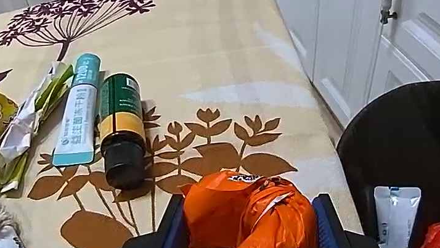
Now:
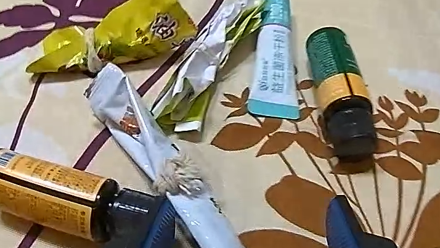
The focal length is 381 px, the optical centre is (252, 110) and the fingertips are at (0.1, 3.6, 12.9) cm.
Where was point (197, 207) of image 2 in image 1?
[0, 246]
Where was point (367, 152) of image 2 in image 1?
[138, 178]
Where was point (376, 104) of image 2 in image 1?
[164, 131]
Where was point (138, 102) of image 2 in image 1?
out of view
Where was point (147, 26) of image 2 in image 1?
out of view
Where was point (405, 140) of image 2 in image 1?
[187, 157]
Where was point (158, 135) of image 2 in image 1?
out of view
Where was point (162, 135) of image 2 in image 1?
out of view
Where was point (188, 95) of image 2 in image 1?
[4, 162]
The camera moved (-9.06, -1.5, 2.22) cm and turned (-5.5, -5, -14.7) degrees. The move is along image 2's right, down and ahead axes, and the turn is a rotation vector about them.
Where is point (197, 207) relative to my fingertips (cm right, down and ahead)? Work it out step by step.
Same point in image 1: (0, 246)
Lens distortion: too large to triangulate
Depth ≈ 12.4 cm
Right of the camera = (x - centre x) * depth / focal length = (197 - 252) * 12.4 / 381 = -1.8 cm
Down from the camera = (y - centre y) * depth / focal length = (207 - 110) * 12.4 / 381 = 3.2 cm
From the fingertips = (right, down, depth) - fingertips = (-1.8, 3.2, 12.4) - (0.1, 3.6, 12.9) = (-1.9, -0.4, -0.5) cm
Is that point where the fingertips would close? yes
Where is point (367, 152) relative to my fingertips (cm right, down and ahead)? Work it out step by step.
Same point in image 1: (138, 178)
Lens distortion: small
Corrected for the turn = (138, 178) rotated by (5.5, 5, 14.7) degrees = (166, 114)
Shift in x = 166 - 367 = -201 px
Pixels from centre = 166 - 252 = -86 px
Depth = (focal length * move right - pixels from centre * move ahead) / shift = (381 * (-9.06) - (-86) * 2.22) / (-201) = (-3451.86 - (-190.92)) / (-201) = -3260.94 / (-201) = 16.2 cm
Right of the camera ≈ 5.1 cm
Down from the camera ≈ 1.8 cm
From the fingertips = (right, down, depth) - fingertips = (5.1, 1.8, 16.2) - (0.1, 3.6, 12.9) = (5.0, -1.8, 3.3) cm
Is that point where the fingertips would close? no
